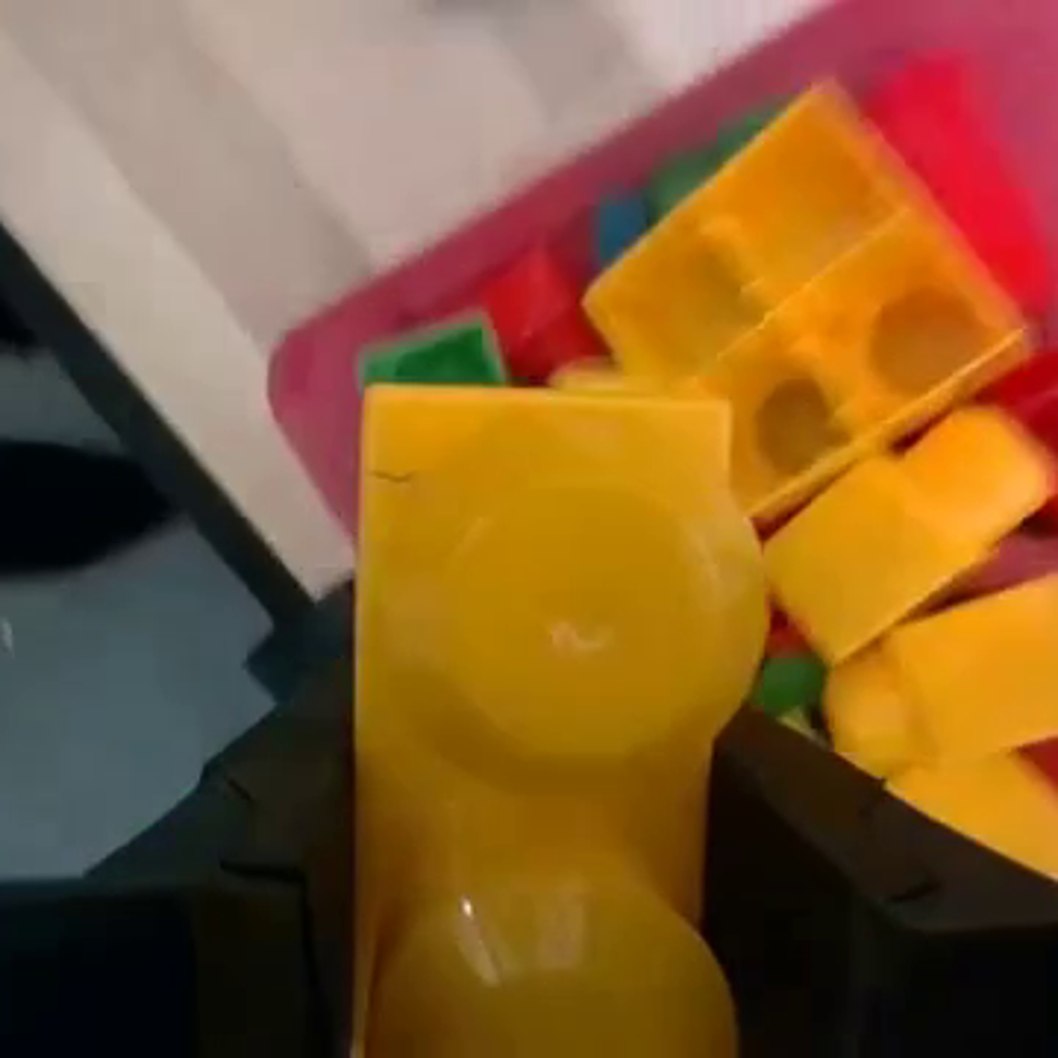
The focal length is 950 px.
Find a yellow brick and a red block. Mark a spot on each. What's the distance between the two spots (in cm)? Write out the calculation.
Yellow brick: at (1006, 662), depth ≈ 19.9 cm
Red block: at (921, 107), depth ≈ 20.0 cm
Offset across the image ≈ 11.9 cm
Depth offset = 20.0 - 19.9 = 0.1 cm
Straight-line distance = √(offset across the image² + depth offset²) = √(11.9² + 0.1²) = 11.9 cm
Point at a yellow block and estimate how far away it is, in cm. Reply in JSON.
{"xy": [994, 797], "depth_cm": 21.5}
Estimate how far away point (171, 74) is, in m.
0.28
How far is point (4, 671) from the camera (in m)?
1.48
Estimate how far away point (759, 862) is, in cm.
7.2
